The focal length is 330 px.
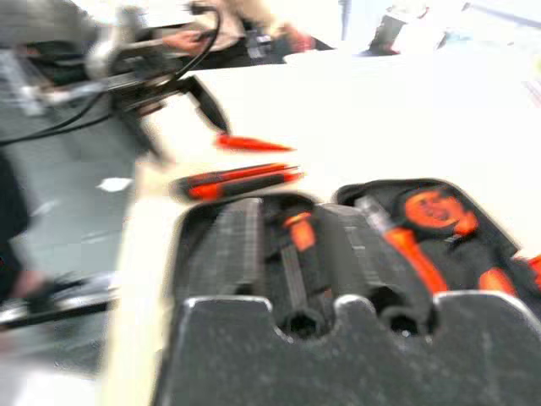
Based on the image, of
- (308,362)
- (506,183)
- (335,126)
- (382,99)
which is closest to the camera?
(308,362)

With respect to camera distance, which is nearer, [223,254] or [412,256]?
[223,254]

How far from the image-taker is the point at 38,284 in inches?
38.51

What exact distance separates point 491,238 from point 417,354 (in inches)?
11.59

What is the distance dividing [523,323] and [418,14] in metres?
1.130

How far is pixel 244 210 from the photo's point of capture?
0.335ft

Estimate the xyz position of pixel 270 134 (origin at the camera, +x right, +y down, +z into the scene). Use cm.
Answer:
(0.5, -9.4, 47.2)

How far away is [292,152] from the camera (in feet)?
1.432

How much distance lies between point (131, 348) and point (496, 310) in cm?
25.3

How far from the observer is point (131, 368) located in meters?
0.236

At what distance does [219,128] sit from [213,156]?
5.8 centimetres

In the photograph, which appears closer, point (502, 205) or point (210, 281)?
point (210, 281)

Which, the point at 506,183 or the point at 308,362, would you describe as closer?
the point at 308,362

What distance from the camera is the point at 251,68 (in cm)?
66.4

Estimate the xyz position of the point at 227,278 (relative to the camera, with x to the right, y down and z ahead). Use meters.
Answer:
(-0.009, 0.017, 0.073)

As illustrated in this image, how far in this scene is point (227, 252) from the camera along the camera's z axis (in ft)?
0.270

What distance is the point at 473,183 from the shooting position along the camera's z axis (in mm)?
383

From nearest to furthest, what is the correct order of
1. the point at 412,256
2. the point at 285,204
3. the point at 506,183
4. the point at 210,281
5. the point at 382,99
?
the point at 210,281
the point at 412,256
the point at 285,204
the point at 506,183
the point at 382,99

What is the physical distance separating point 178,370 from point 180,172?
37.6 cm

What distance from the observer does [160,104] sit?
0.342 m

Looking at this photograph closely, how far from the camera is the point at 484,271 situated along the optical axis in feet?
0.864

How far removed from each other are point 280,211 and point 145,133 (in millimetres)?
156

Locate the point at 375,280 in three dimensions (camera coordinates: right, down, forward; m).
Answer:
(0.022, 0.016, 0.070)
